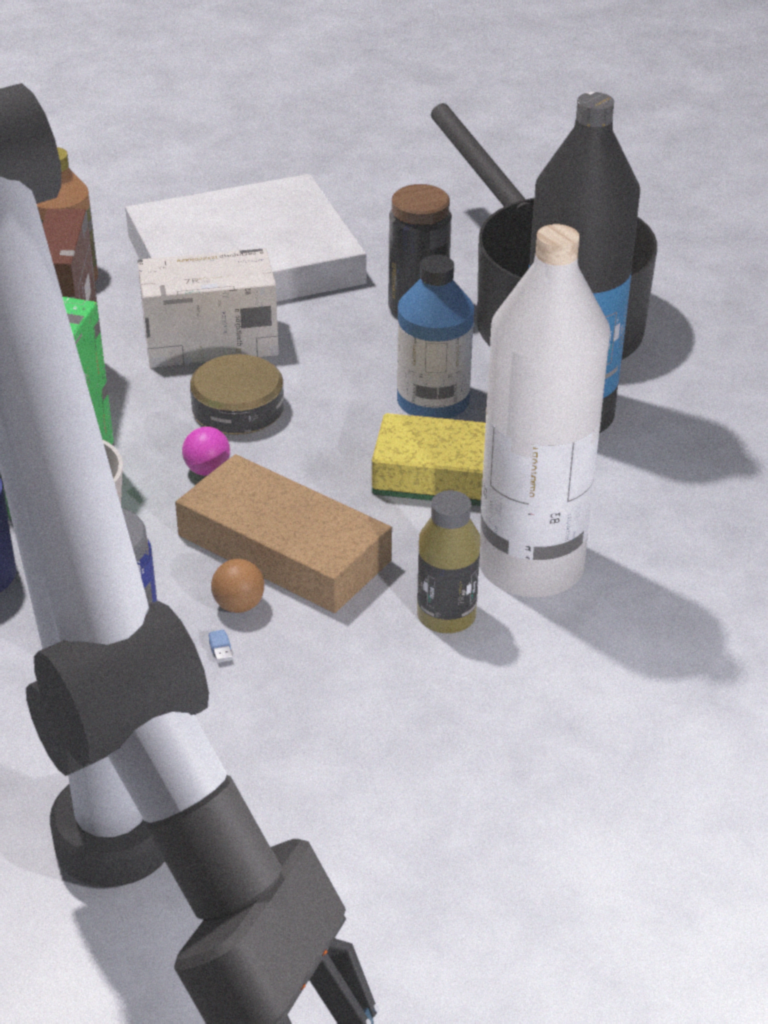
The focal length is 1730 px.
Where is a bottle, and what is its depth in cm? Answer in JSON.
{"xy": [435, 343], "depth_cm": 153.1}
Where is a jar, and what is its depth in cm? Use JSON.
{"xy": [415, 235], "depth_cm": 163.8}
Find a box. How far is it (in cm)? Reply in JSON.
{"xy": [257, 222], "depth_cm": 178.2}
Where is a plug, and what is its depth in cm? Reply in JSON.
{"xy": [220, 645], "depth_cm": 134.7}
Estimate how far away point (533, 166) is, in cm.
195.1
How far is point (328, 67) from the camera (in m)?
2.139
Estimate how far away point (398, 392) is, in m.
1.596
